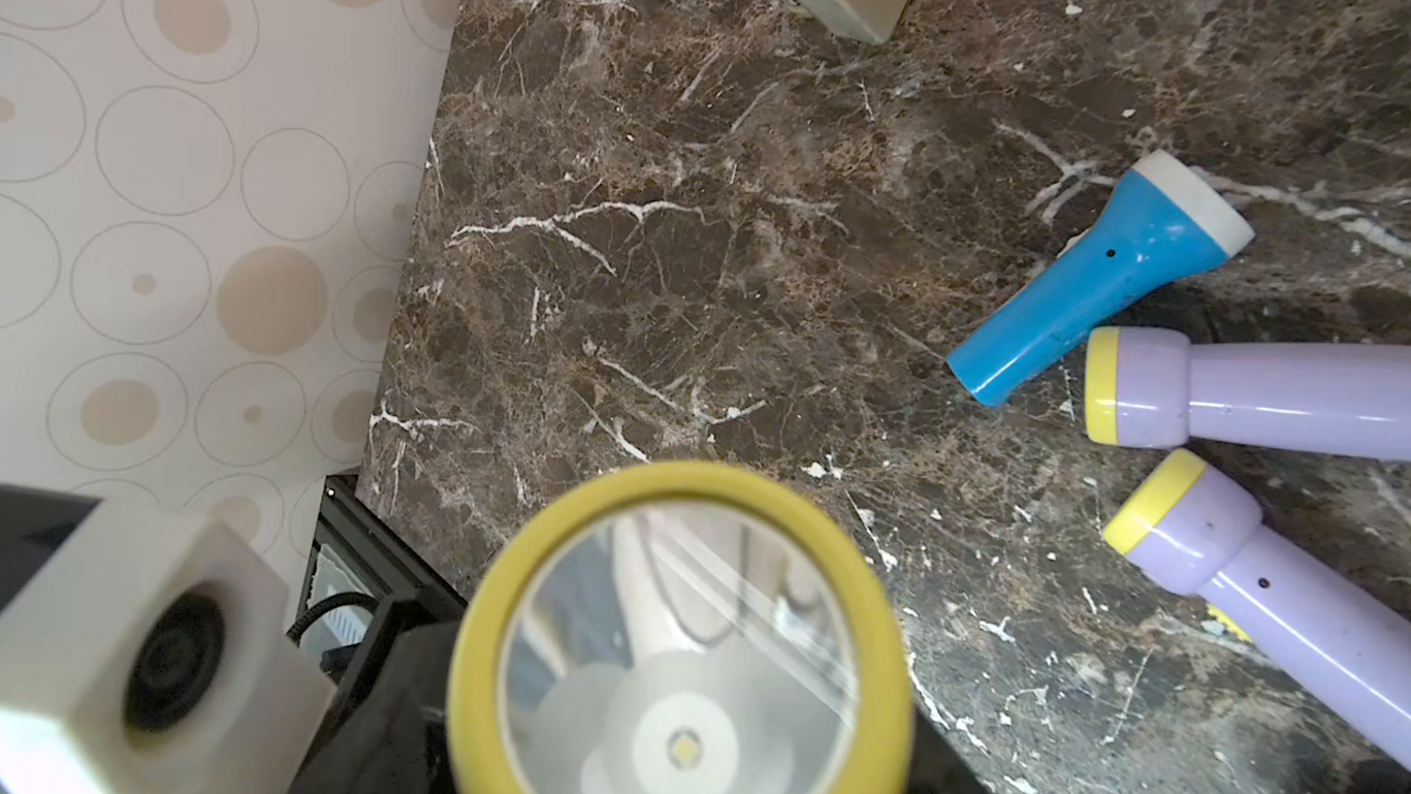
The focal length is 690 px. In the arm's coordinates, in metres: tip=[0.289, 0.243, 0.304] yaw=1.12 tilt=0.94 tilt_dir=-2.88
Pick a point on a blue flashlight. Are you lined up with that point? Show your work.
Blue flashlight: at (1095, 285)
Going straight down, the gripper lands at: (1074, 543)
Gap right in the picture ≈ 0.024 m
Gap up in the picture ≈ 0.099 m
Picture right, in the arm's axes = (cos(yaw), sin(yaw)) = (cos(1.12), sin(1.12)) = (0.436, 0.900)
Picture up, in the arm's axes = (-sin(yaw), cos(yaw)) = (-0.900, 0.436)
Move = gap right * picture right + gap up * picture up = 0.024 * (0.436, 0.900) + 0.099 * (-0.900, 0.436) = (-0.079, 0.065) m
New position = tip + move = (0.289, 0.243) + (-0.079, 0.065) = (0.210, 0.308) m
Distance to move = sqrt((-0.079)^2 + 0.065^2) = 0.102 m
Lined up (within 0.02 m)? 0.102 >= 0.02, so no
